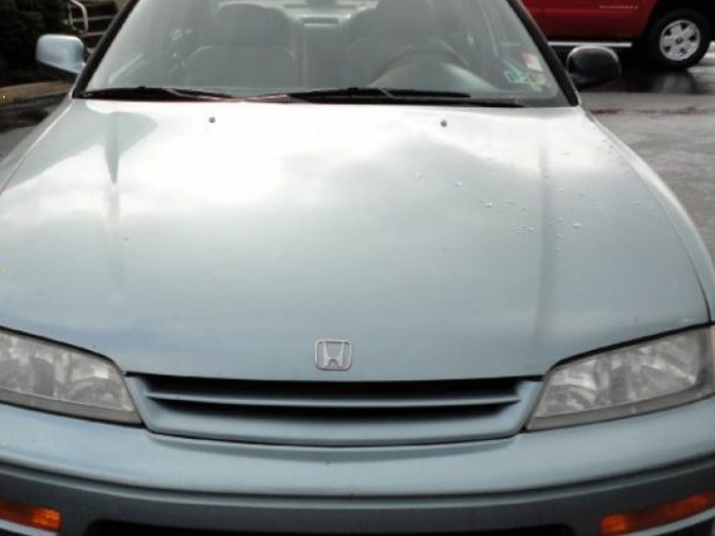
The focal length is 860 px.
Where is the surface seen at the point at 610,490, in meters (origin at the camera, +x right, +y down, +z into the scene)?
(0.45, 0.40, 1.55)

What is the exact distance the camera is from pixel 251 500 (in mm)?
1463

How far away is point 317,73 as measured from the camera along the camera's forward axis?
284cm

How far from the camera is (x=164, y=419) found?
1.54 meters

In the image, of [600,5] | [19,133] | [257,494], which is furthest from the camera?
[600,5]

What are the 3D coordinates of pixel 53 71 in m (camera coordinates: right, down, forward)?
(-1.16, -0.75, 3.23)

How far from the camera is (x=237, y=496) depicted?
1462mm

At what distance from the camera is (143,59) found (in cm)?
290

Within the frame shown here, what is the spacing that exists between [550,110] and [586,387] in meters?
1.28

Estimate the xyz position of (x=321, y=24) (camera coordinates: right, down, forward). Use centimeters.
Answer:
(-13, -86, 305)

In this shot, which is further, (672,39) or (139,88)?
(672,39)

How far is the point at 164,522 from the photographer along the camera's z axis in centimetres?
148

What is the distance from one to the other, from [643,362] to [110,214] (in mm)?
1173

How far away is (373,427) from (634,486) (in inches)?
19.0

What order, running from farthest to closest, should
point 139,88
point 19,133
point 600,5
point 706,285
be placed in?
point 600,5 → point 19,133 → point 139,88 → point 706,285

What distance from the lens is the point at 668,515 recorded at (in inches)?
64.5

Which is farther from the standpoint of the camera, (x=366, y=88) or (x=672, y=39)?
(x=672, y=39)

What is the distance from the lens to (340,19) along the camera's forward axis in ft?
10.2

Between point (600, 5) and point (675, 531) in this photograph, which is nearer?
point (675, 531)

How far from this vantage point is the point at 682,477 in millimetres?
1610

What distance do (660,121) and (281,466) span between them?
723 centimetres

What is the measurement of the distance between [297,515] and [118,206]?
2.84 ft

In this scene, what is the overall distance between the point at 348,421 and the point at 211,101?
1.40 metres
